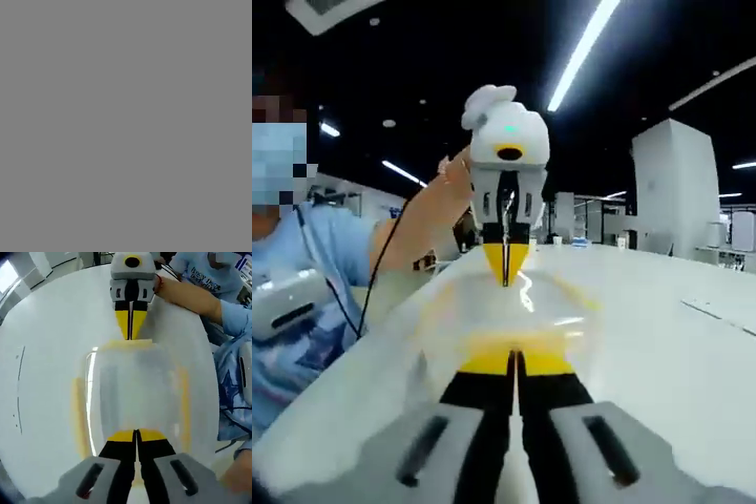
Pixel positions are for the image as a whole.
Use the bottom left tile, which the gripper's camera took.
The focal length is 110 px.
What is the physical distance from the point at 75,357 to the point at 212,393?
31.4 centimetres

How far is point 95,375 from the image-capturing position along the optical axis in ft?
0.691

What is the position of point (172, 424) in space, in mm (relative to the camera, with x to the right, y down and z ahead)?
(86, 88, 186)

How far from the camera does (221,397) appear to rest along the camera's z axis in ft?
0.786

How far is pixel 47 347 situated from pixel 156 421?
0.315 m

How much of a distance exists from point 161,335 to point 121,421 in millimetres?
196

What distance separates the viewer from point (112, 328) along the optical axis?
22.8 centimetres

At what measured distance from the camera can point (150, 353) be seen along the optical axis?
0.697 ft

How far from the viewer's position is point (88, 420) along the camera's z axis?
19.6 centimetres

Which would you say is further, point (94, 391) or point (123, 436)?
point (94, 391)

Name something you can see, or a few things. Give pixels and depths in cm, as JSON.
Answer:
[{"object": "white tabletop", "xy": [42, 357], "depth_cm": 22.9}]

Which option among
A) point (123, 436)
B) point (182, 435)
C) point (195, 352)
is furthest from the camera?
point (195, 352)

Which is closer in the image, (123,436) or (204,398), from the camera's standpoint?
(123,436)

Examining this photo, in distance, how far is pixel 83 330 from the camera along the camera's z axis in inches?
9.14

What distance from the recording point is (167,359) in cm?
20.8

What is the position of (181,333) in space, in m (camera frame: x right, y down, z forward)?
(0.126, -0.104, 0.218)

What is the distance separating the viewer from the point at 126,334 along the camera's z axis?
14.2 cm

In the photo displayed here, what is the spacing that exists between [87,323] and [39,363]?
6.62 inches
